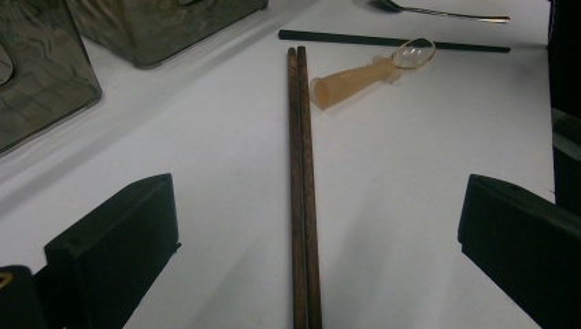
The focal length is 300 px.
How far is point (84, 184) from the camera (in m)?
0.140
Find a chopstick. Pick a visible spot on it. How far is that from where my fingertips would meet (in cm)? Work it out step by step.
Where the fingertips would meet: pixel (317, 181), depth: about 11.2 cm
Chopstick: pixel (308, 294), depth: about 12.2 cm
Forward = object depth - fingertip depth = 12.2 - 11.2 = 1.0 cm
Right of the fingertips: about -0.3 cm
Down from the fingertips: about 4.7 cm
Total distance = sqrt(forward^2 + right^2 + down^2) = sqrt(1.0^2 + (-0.3)^2 + 4.7^2) = 4.8 cm
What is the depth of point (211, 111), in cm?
18.4
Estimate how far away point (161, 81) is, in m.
0.196
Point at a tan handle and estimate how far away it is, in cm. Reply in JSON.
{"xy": [333, 87], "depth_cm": 19.2}
